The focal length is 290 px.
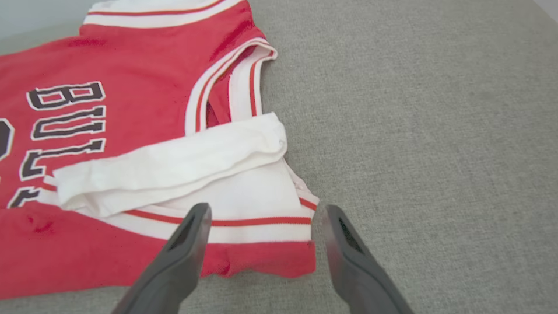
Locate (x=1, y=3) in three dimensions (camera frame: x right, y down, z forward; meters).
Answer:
(-0.489, -0.273, 0.479)

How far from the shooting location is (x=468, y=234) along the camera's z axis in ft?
0.528

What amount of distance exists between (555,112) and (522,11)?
12.2cm

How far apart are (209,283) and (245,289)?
0.068ft

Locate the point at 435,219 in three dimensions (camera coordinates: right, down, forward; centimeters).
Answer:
(9.0, 3.6, 16.6)

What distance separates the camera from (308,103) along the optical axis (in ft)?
0.708

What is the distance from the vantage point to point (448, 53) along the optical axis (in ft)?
0.780

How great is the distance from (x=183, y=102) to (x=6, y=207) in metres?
0.138

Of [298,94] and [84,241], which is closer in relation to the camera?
[84,241]

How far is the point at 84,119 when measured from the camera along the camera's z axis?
0.216 m

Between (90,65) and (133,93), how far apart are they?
61mm

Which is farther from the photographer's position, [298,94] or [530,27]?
[530,27]

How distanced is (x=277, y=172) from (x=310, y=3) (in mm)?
210

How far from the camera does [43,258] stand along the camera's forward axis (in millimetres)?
160

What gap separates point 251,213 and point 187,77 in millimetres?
134

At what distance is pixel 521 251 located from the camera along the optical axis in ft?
0.509

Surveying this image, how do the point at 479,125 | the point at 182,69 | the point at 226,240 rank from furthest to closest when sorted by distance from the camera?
the point at 182,69
the point at 479,125
the point at 226,240

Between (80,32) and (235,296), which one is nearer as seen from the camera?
(235,296)

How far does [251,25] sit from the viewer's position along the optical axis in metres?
0.255

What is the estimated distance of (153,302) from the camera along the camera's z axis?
0.217 ft

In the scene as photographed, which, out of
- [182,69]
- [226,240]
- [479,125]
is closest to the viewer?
[226,240]

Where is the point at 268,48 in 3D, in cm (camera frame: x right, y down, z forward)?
(-0.9, -8.8, 23.8)

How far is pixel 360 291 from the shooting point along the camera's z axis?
0.073 meters
